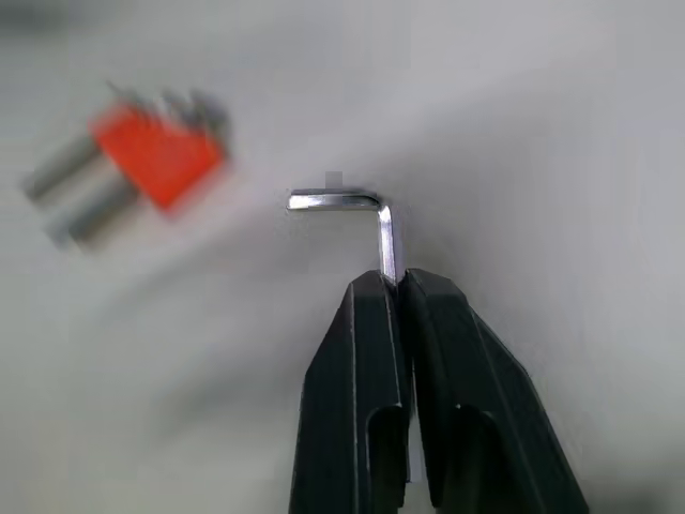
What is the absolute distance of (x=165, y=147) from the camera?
0.440 ft

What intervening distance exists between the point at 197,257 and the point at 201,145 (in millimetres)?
40

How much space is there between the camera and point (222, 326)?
106mm

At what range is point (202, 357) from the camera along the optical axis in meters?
0.101

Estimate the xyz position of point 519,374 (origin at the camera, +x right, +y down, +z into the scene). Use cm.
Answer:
(2.8, 1.8, 6.5)

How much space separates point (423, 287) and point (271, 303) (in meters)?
0.043

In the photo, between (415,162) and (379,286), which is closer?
(379,286)

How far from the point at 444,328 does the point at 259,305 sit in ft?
0.176

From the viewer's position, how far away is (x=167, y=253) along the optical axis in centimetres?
11.9

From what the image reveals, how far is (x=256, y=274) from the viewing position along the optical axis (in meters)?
0.113

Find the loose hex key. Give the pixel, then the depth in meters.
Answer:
(386, 238), 0.112 meters

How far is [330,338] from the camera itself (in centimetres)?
7.0

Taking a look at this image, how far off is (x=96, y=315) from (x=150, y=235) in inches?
1.04

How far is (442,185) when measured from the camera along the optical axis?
4.74 inches

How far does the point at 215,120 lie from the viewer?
0.139 meters

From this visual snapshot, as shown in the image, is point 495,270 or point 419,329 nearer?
point 419,329

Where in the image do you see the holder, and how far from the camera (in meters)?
(150, 162), 0.132 meters

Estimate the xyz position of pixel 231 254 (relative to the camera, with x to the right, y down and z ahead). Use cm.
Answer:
(-3.0, -0.1, 11.7)
